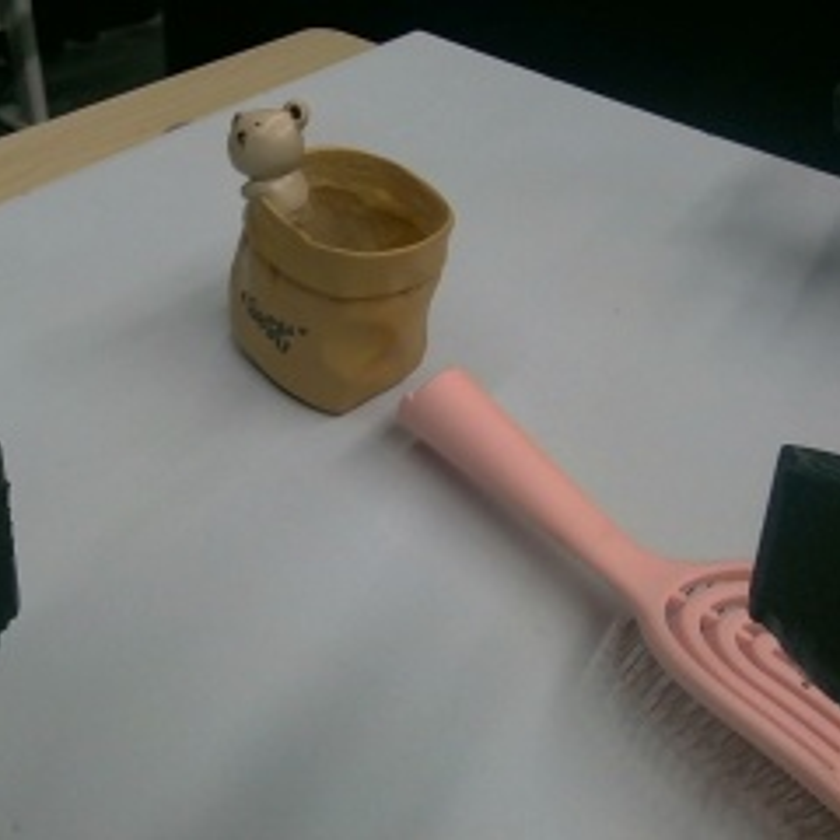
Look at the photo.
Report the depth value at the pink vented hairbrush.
Approximately 21.6 cm
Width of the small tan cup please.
Approximately 7.7 cm
